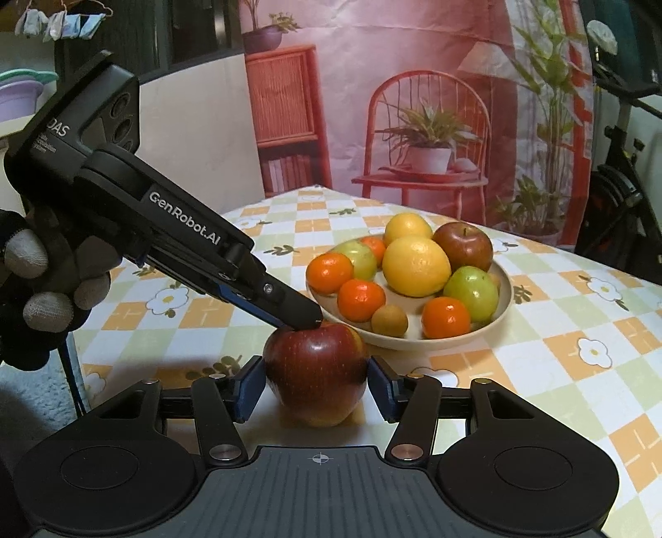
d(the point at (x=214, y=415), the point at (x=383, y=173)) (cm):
93.9
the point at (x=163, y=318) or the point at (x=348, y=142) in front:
point at (x=163, y=318)
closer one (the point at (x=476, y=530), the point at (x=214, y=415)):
point at (x=476, y=530)
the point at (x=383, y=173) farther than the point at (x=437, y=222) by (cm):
43.1
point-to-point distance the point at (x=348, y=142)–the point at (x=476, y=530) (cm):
94.0
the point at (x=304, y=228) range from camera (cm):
48.0
